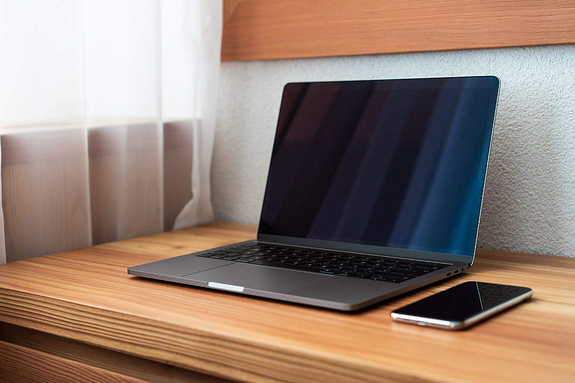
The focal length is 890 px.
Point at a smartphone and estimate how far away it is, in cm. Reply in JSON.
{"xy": [462, 305], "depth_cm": 68.6}
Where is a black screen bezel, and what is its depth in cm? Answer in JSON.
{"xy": [381, 247], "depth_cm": 85.7}
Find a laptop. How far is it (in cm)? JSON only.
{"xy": [360, 193], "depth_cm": 88.8}
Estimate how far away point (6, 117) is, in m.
0.847
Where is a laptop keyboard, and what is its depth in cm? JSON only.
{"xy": [326, 262], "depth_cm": 81.3}
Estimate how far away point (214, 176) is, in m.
1.133
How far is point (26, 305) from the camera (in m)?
0.756
